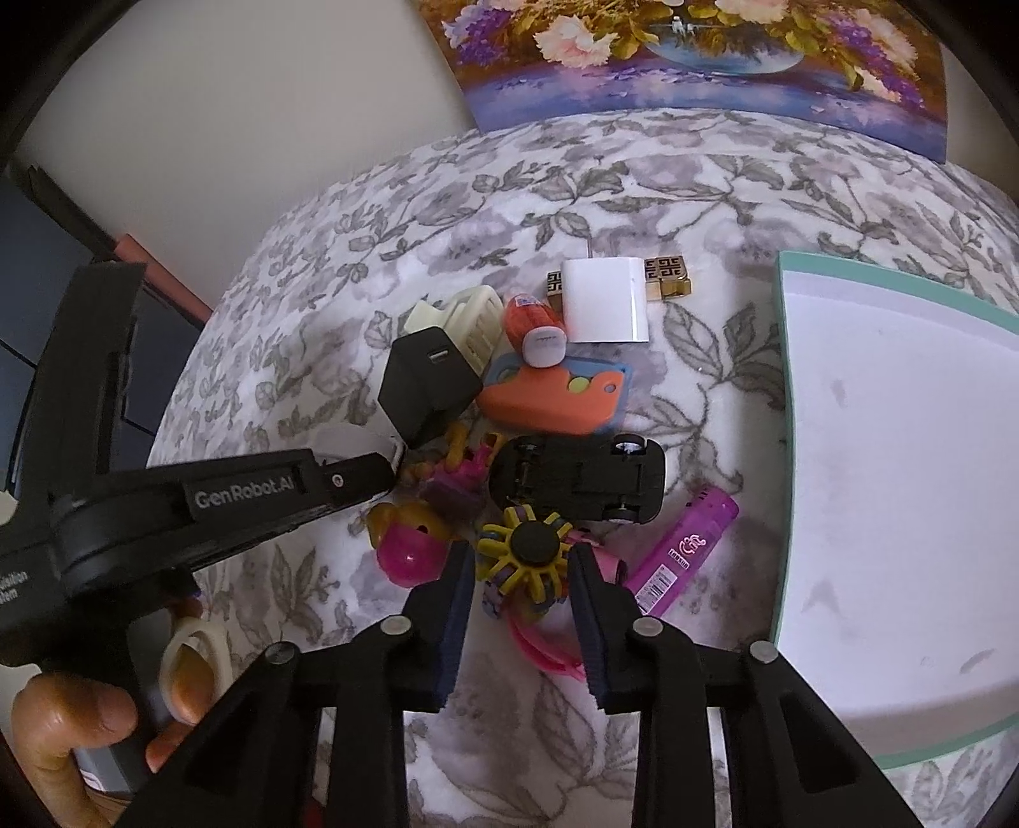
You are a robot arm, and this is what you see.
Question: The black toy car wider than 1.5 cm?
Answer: yep

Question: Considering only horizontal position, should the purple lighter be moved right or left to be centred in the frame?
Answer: left

